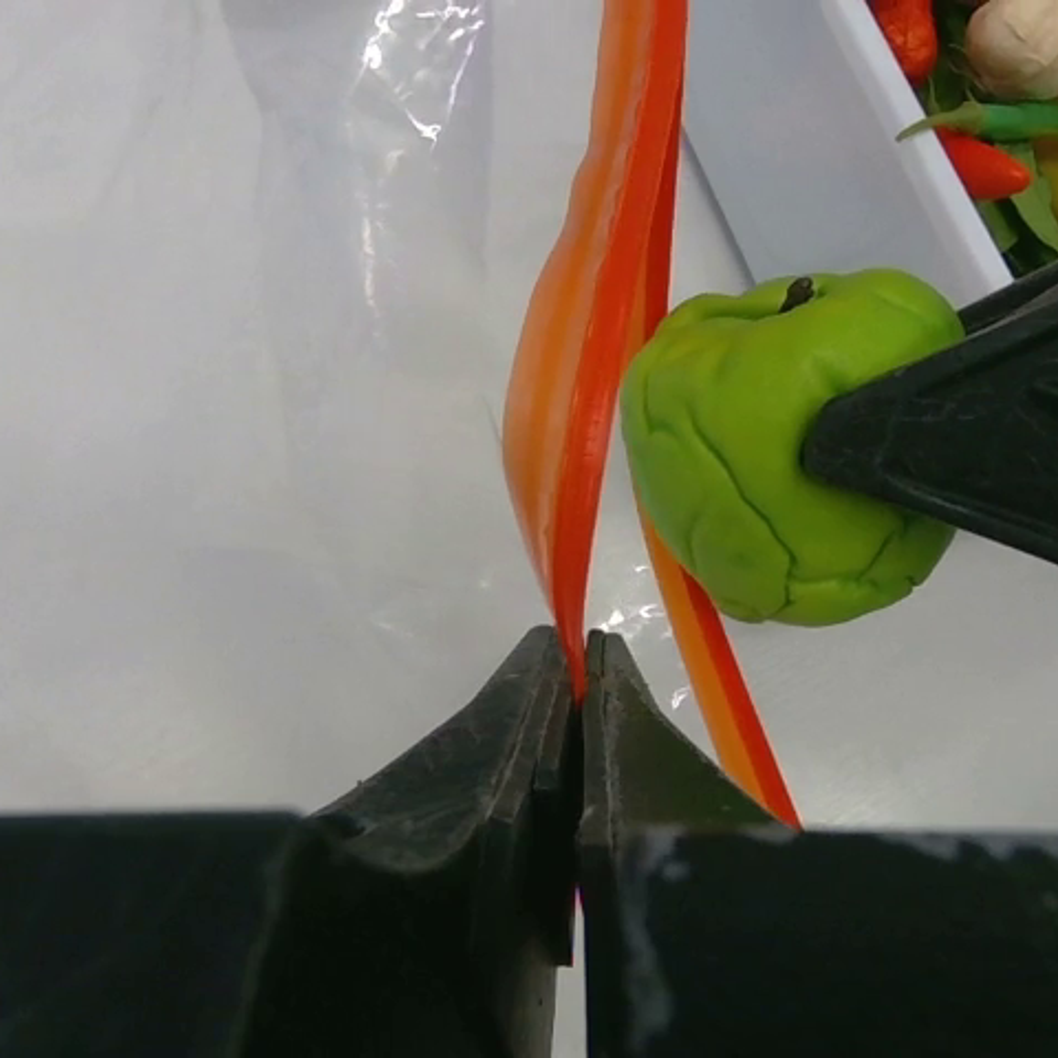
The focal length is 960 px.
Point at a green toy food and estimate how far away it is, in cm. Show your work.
Pixel: (799, 552)
Edge pixels: (792, 281), (792, 622)
Size in the image = 622 - 281 = 341 px
Real size ≈ 6.0 cm
Depth = focal length * real size / size in the image = 960 * 6.0 / 341 = 16.9 cm
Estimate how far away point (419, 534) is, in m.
0.376
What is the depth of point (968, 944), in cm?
3.1
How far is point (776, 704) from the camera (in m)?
0.412
